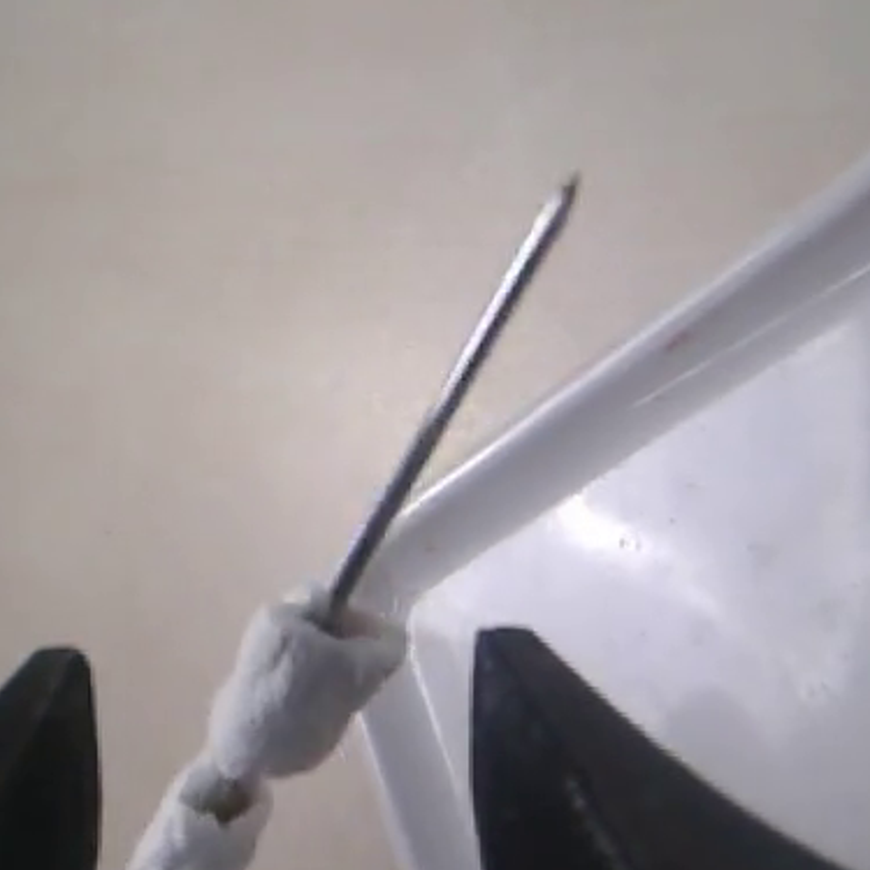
To line the gripper up with the thin metal skewer, it should move 6 centimetres to the right and 2 centimetres up.
Depth-wise, along the approach, the thin metal skewer lies in front of the fingers by 16 centimetres.
